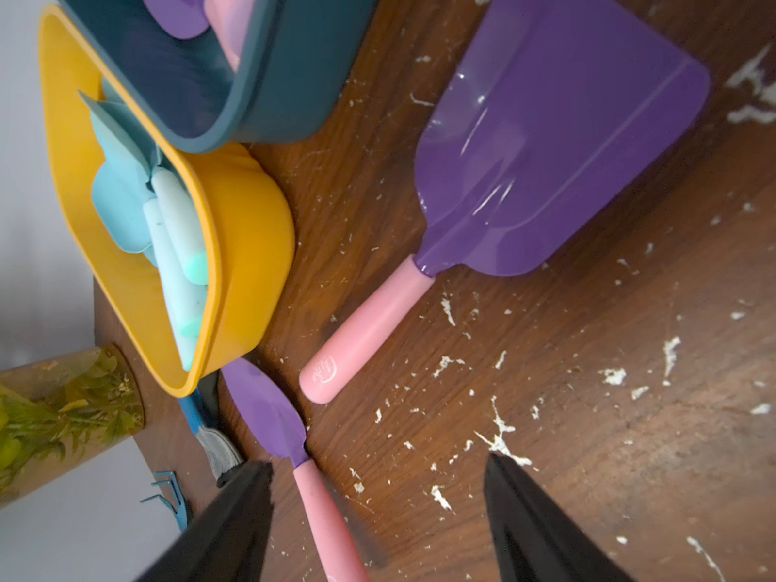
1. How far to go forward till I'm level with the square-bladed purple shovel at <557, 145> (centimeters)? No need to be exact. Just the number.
6
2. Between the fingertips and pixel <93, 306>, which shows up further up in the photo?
pixel <93, 306>
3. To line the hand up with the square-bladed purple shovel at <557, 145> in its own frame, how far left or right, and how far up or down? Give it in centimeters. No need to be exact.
right by 7, then up by 8
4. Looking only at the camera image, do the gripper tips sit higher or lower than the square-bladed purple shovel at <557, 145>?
lower
